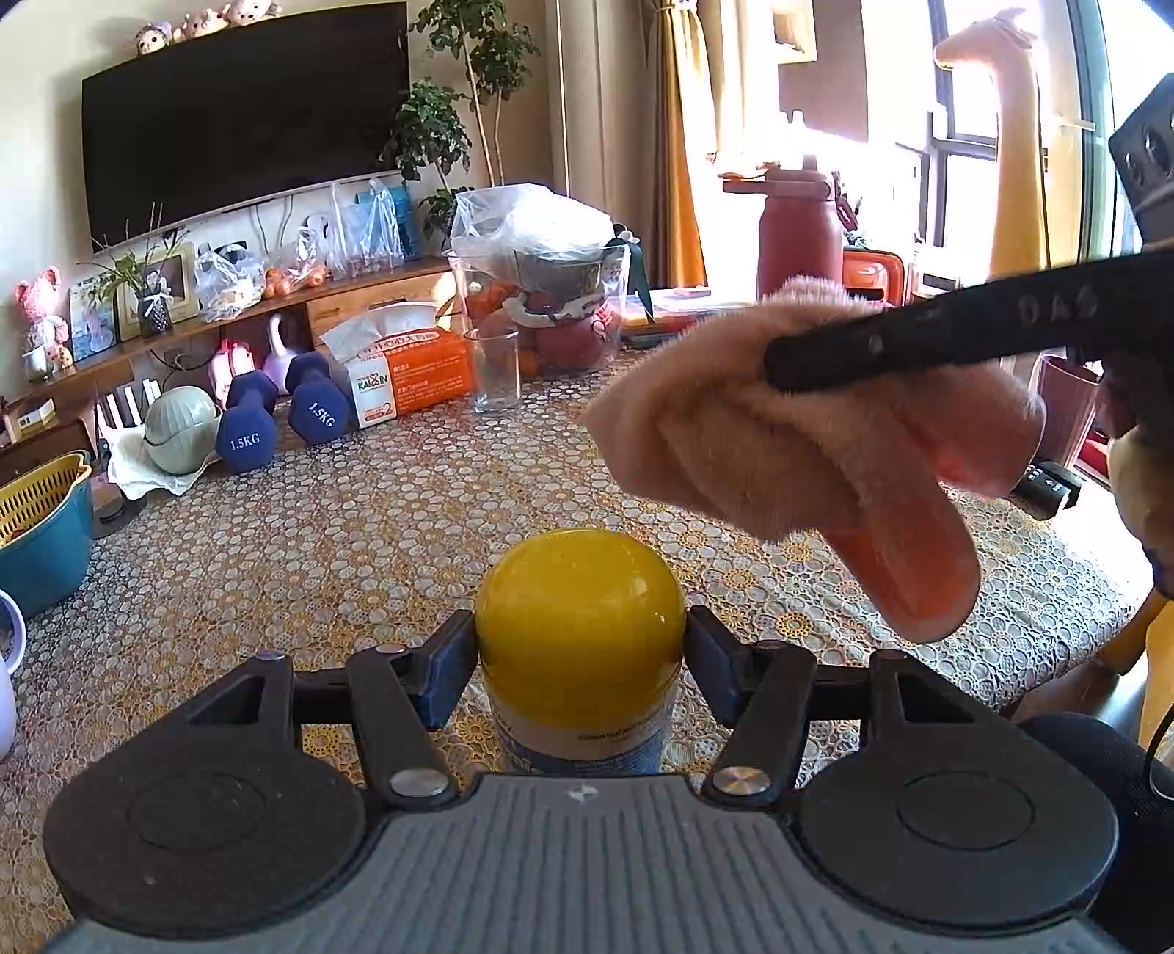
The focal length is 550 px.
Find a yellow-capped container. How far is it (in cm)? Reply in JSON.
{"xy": [580, 632], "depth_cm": 11.0}
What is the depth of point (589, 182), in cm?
159.3
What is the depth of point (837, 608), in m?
0.277
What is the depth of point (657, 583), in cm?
12.1
